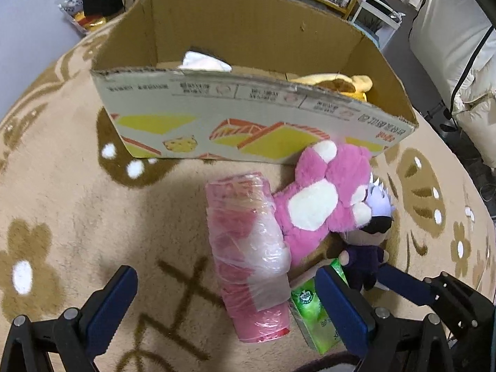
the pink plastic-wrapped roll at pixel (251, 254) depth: 15 cm
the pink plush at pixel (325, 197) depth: 15 cm
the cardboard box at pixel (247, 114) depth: 13 cm
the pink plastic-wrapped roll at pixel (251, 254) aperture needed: 6 cm
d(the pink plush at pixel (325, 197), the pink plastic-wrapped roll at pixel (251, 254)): 7 cm
